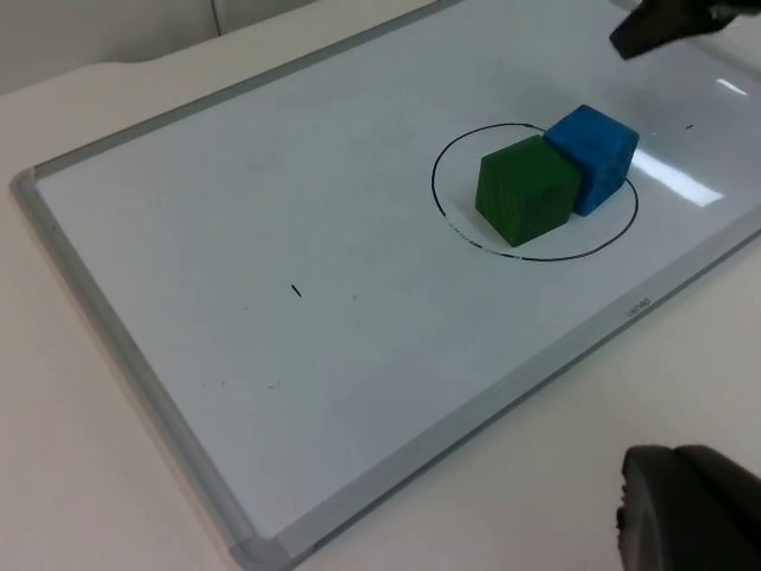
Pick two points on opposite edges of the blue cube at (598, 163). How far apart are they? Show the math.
True size ~ 6.7 cm
Edge pixels: (561, 119), (619, 188)
Apparent size = sqrt((619 - 561)**2 + (188 - 119)**2) = 90 px
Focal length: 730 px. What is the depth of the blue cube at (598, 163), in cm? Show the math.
Distance = focal length * true size / apparent size = 730 * 6.7 / 90 = 54.3 cm
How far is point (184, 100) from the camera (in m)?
0.648
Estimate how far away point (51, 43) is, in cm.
66.6
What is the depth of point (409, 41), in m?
0.694
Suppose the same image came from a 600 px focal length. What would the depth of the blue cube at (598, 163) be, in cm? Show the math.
Distance = focal length * true size / apparent size = 600 * 6.7 / 90 = 44.7 cm
